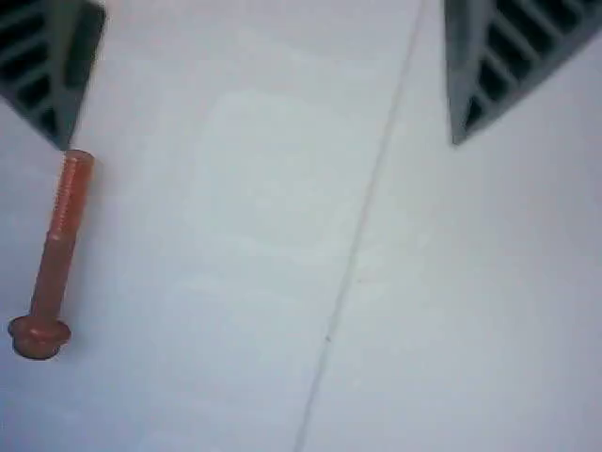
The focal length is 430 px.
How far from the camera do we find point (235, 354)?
10.56 inches

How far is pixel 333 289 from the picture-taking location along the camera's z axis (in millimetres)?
283

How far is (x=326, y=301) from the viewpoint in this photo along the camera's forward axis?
282 mm

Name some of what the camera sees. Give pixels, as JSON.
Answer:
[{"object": "single copper-coloured bolt", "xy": [52, 255]}]

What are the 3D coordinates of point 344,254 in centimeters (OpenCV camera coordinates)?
(3.6, 2.3, 28.7)

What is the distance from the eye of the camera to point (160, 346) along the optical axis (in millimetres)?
266

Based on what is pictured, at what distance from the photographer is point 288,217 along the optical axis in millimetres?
286

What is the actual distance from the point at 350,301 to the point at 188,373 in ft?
0.365

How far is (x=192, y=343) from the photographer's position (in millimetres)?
268

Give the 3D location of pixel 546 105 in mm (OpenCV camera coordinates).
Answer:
(183, -82, 308)

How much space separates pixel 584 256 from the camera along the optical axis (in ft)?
0.977

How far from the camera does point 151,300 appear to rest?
271mm
